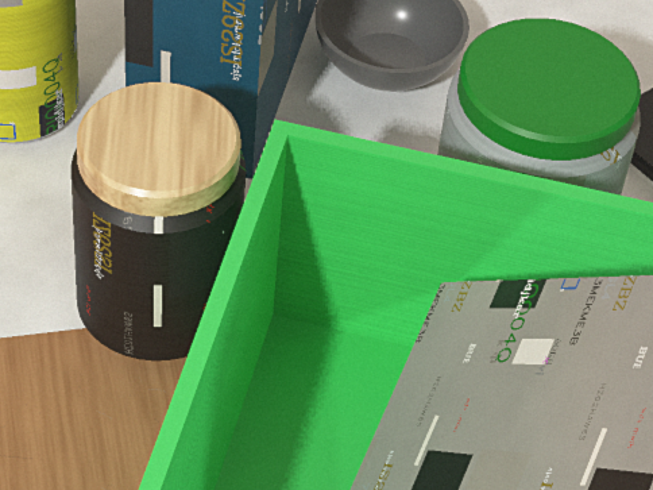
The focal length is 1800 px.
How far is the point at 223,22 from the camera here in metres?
0.822

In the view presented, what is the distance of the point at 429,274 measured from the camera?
30.92 inches

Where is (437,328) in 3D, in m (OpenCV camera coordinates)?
(0.045, 0.034, 0.728)

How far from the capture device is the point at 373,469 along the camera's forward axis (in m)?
0.712

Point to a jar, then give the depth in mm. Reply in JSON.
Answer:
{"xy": [153, 215], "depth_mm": 737}

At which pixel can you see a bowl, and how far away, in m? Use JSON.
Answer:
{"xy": [390, 29], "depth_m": 0.970}

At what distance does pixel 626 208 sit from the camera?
730 mm

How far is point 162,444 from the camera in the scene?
2.085 ft

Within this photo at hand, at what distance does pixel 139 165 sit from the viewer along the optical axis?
0.738 metres

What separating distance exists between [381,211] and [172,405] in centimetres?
15.8

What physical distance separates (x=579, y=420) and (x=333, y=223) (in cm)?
18.8

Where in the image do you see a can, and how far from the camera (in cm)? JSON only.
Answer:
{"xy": [7, 26], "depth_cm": 83.6}

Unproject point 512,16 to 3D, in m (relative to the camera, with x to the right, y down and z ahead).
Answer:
(0.102, -0.126, 0.992)

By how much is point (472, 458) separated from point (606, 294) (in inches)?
3.07

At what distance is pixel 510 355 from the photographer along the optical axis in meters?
0.677

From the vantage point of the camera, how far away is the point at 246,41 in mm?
828
